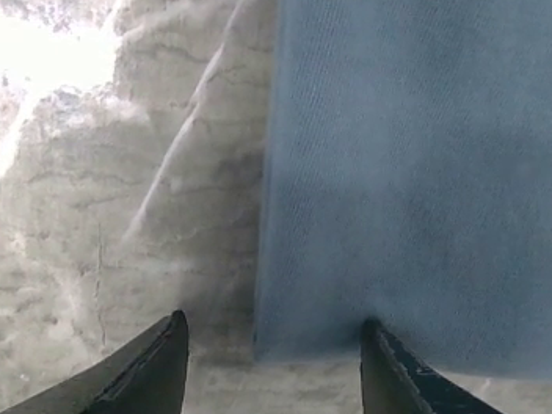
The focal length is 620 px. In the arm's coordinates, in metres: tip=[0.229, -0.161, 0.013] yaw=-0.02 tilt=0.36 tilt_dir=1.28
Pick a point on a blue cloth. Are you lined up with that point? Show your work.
Blue cloth: pixel (535, 160)
Going straight down, the gripper lands at: (271, 317)
Error right in the image: about 0.056 m
Error up in the image: about 0.043 m
Image right, in the arm's axes = (cos(yaw), sin(yaw)) = (cos(-0.02), sin(-0.02)) = (1.000, -0.020)
Image up, in the arm's axes = (-sin(yaw), cos(yaw)) = (0.020, 1.000)
Move = error right * image right + error up * image up = 0.056 * (1.000, -0.020) + 0.043 * (0.020, 1.000) = (0.057, 0.042) m
Goal = tip + move = (0.229, -0.161) + (0.057, 0.042) = (0.286, -0.119) m
Length of the move = sqrt(0.057^2 + 0.042^2) = 0.071 m
Lined up (within 0.02 m)? 0.071 >= 0.02, so no
